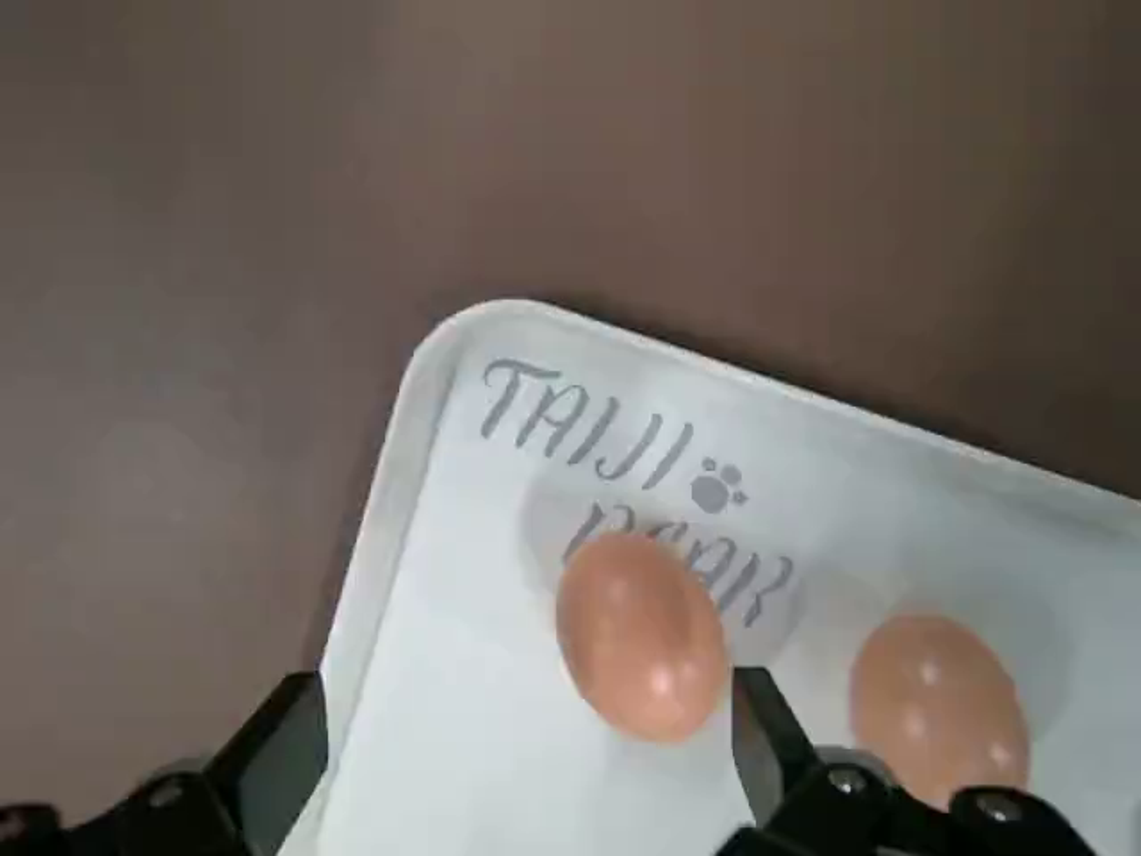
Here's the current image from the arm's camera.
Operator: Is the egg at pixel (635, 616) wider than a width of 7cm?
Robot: no
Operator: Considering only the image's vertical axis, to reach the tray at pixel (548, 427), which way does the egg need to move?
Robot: up
